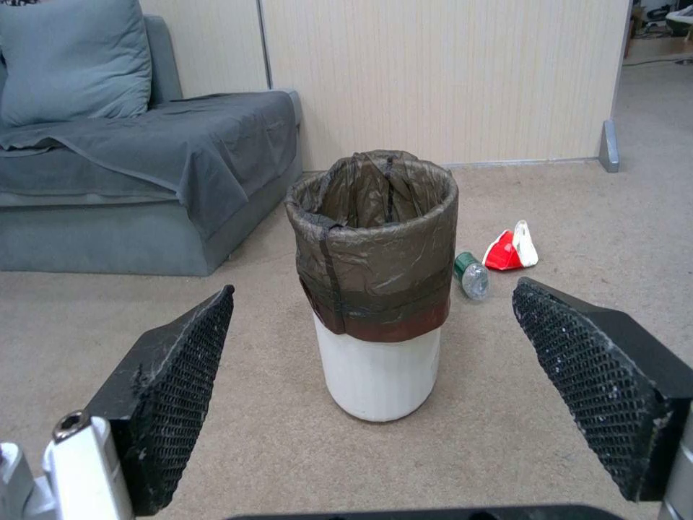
Given the small plastic bottle seen at (471, 274) and the trash bin seen at (376, 282), return the one closer to the camera. the trash bin
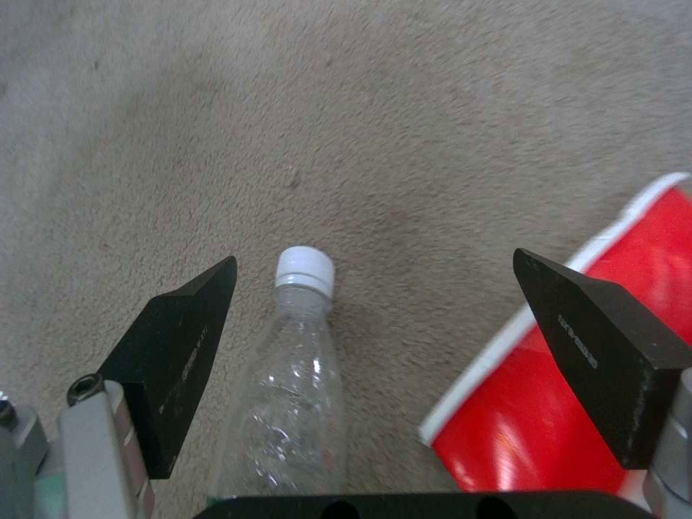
Given the spot at (615, 57) and the bottle seen at (292, 403), return the one closer to the camera. the bottle seen at (292, 403)
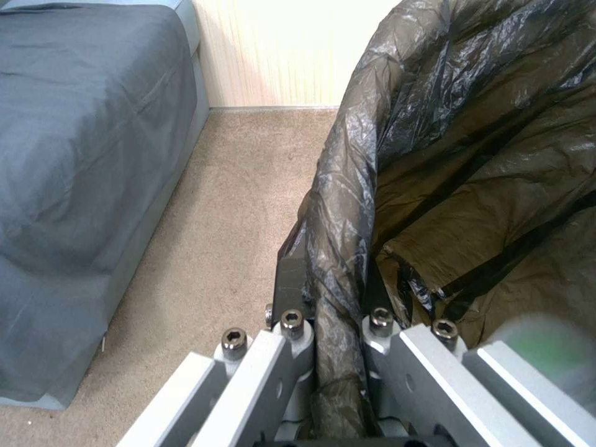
Given the spot at (80, 203) and the wall seen at (279, 49), return the one closer to the camera. the spot at (80, 203)
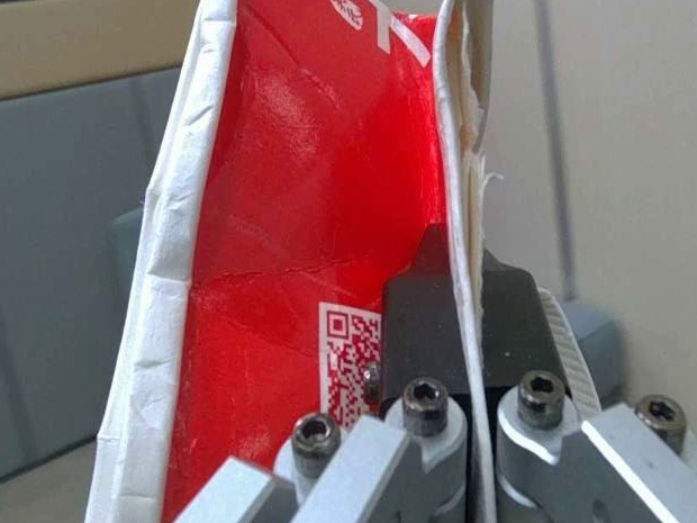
Given the spot at (612, 178) and the spot at (624, 30), return the one closer to the camera. the spot at (624, 30)
